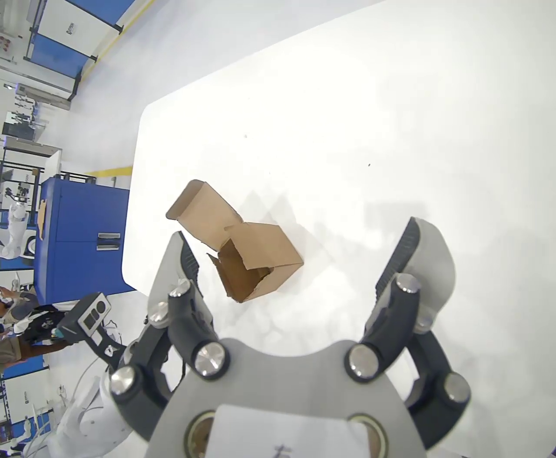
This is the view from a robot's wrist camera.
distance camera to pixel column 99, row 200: 1034mm
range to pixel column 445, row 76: 250mm
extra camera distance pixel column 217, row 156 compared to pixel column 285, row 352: 124mm
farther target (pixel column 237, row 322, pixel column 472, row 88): Pixel column 237, row 322
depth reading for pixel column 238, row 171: 416mm
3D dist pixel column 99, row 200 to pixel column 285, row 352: 1269mm
